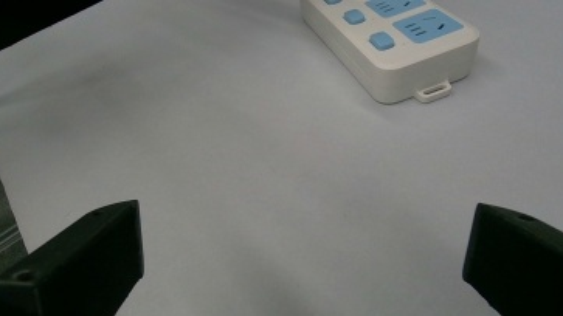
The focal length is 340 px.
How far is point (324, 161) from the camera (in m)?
0.211
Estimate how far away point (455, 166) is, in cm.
18.7
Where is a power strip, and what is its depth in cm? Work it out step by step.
Location: (404, 45)
Endpoints: (334, 51), (475, 51)
Apparent size = 475 - 334 = 141 px
Real size ≈ 9.8 cm
Distance = focal length × real size / apparent size = 340 × 9.8 / 141 = 23.6 cm
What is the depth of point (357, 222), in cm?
18.0
